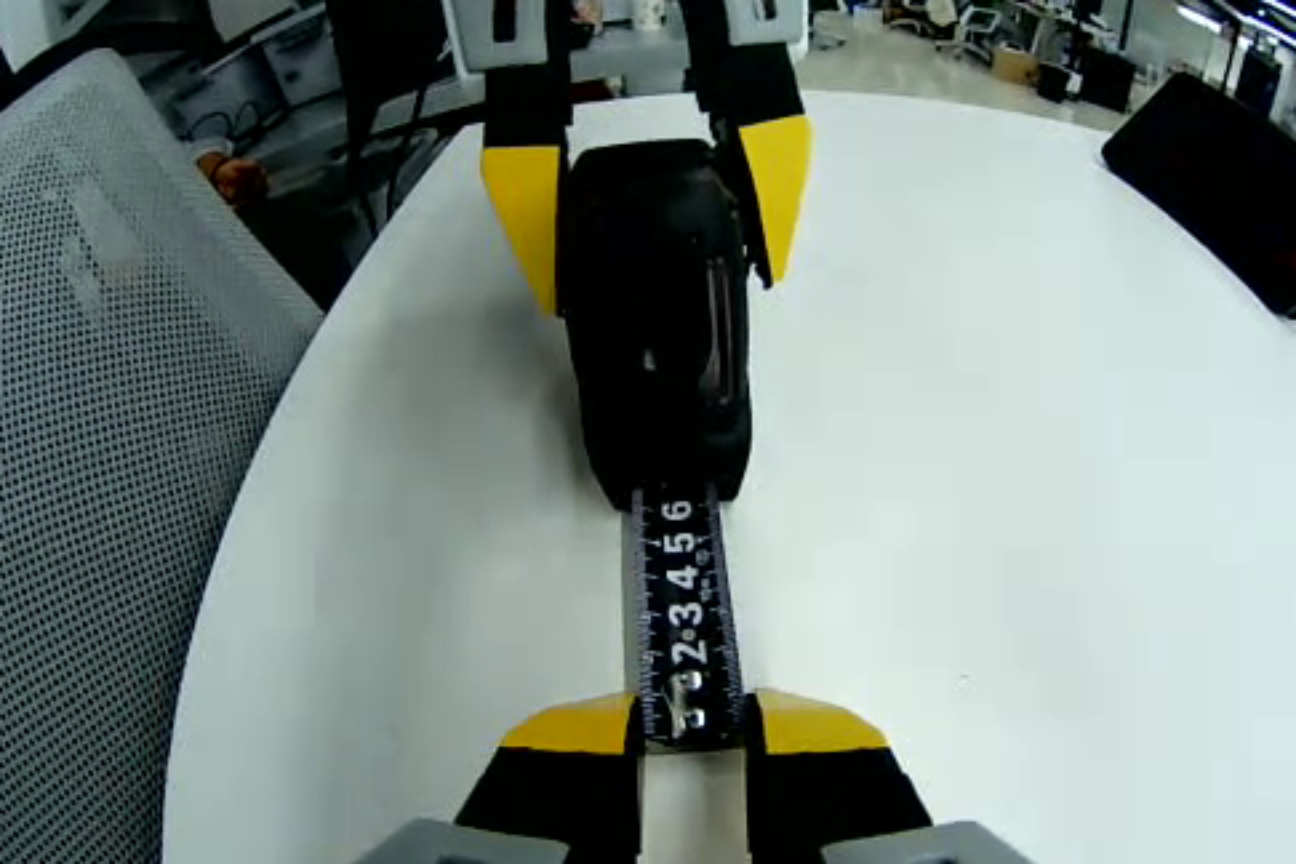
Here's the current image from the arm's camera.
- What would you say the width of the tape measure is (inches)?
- 0.9 inches
